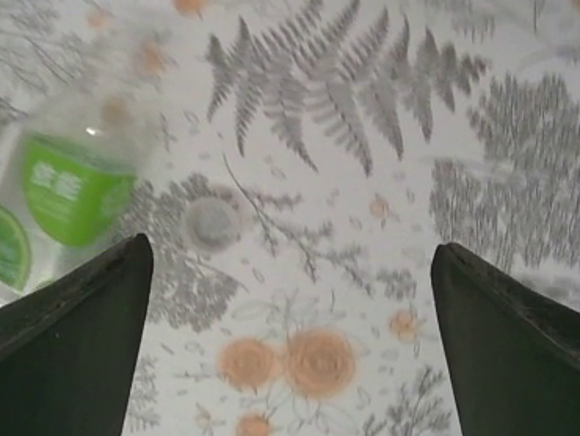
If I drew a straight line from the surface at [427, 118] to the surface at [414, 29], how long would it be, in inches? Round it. 2 inches.
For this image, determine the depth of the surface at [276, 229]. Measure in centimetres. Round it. 35 centimetres.
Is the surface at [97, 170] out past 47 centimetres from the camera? No.
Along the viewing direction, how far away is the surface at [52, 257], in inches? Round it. 12 inches.
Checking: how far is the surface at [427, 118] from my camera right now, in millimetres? 335 millimetres.
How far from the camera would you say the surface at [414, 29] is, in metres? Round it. 0.33 metres.
